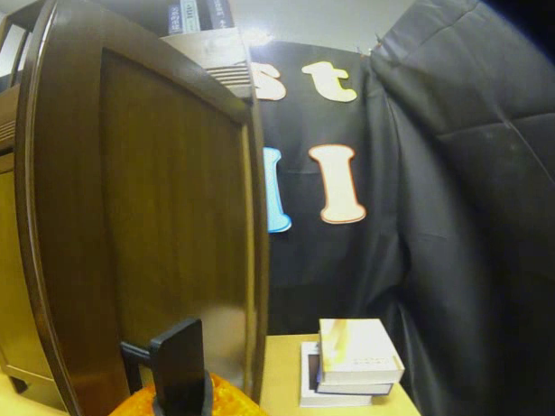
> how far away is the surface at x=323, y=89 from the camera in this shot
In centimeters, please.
approximately 106.6 cm
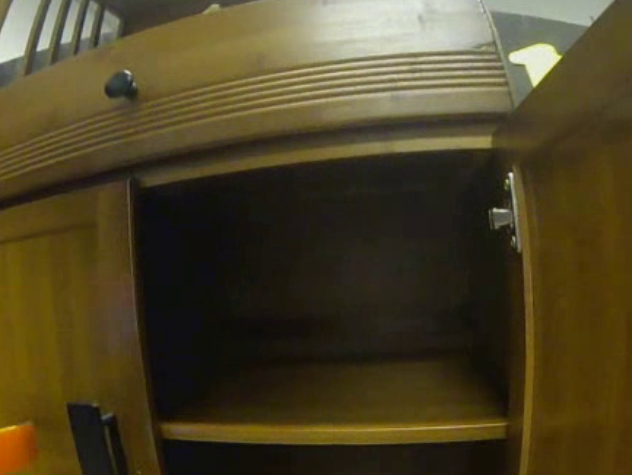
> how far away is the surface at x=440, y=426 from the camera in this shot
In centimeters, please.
approximately 28.8 cm
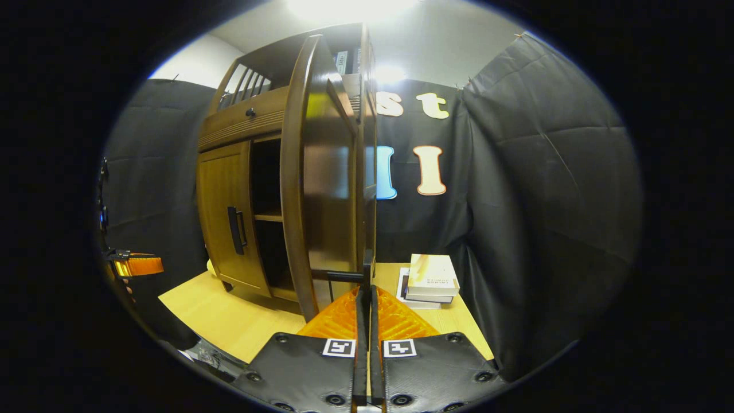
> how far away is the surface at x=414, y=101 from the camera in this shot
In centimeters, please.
approximately 90.7 cm
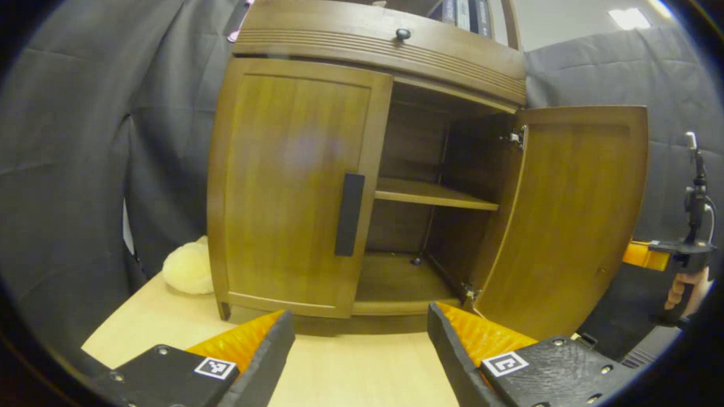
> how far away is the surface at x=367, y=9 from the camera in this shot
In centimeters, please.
approximately 33.1 cm
